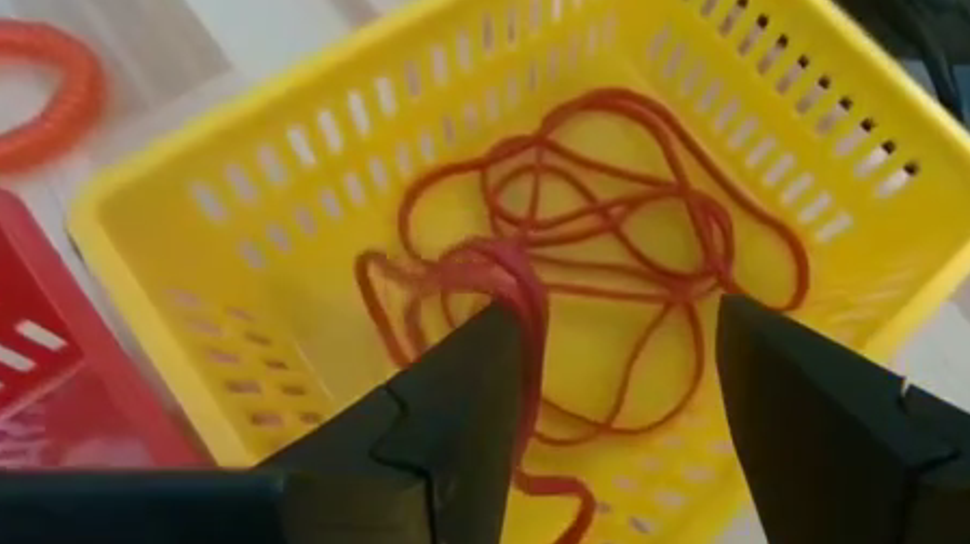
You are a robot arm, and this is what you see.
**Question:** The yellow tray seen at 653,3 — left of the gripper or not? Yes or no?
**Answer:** no

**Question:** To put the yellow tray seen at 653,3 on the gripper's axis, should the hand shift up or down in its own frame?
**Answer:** up

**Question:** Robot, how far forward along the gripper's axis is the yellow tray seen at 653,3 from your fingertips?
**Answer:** approximately 9.9 cm

